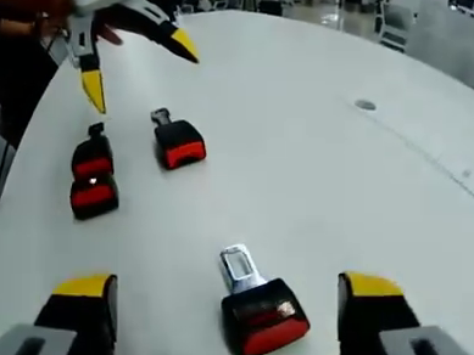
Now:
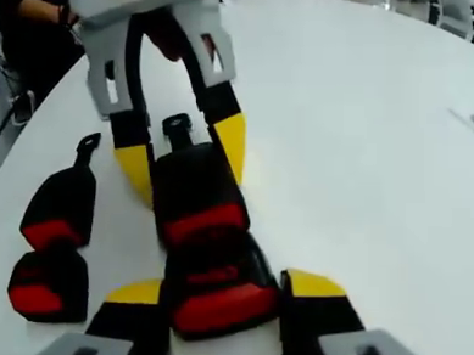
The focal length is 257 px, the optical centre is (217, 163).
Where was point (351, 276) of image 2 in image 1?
[258, 170]
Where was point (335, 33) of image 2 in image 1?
[268, 48]
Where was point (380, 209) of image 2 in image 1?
[276, 144]
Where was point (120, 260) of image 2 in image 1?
[135, 177]
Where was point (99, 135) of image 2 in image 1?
[102, 123]
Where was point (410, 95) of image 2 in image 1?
[311, 89]
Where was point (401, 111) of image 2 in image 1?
[301, 98]
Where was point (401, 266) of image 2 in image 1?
[287, 167]
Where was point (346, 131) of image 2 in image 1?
[260, 111]
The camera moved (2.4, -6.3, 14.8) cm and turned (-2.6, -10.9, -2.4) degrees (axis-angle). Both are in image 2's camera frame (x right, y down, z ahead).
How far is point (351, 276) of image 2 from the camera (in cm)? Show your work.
Match in image 1: (258, 170)
Lens distortion: too large to triangulate
Depth ≈ 11.6 cm
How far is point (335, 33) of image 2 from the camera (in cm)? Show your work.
Match in image 1: (268, 48)
Lens distortion: too large to triangulate
Depth ≈ 46.1 cm
